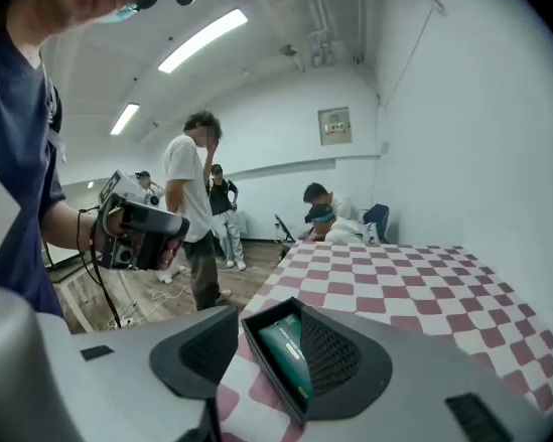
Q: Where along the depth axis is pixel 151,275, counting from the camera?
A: 2.01 metres.
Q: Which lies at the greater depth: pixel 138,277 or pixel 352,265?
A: Pixel 138,277.
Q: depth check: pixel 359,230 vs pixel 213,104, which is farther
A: Pixel 213,104.
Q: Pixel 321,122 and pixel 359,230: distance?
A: 1.87 metres.
